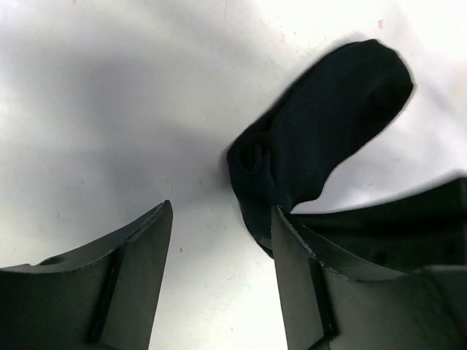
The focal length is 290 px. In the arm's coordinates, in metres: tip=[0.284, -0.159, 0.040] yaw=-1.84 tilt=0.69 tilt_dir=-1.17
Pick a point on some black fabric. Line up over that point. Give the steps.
Black fabric: at (347, 98)
Spot straight below the gripper: (194, 184)
Error right in the image ≈ 0.117 m
Error up in the image ≈ 0.042 m
Image right, in the arm's axes = (cos(yaw), sin(yaw)) = (cos(-1.84), sin(-1.84)) = (-0.266, -0.964)
Image up, in the arm's axes = (-sin(yaw), cos(yaw)) = (0.964, -0.266)
Move = error right × image right + error up × image up = 0.117 × (-0.266, -0.964) + 0.042 × (0.964, -0.266) = (0.009, -0.124) m
Target = tip + move = (0.284, -0.159) + (0.009, -0.124) = (0.293, -0.283) m
Distance to move = √(0.009² + (-0.124)²) = 0.124 m
Already lined up (within 0.02 m)? 0.124 ≥ 0.02, so no
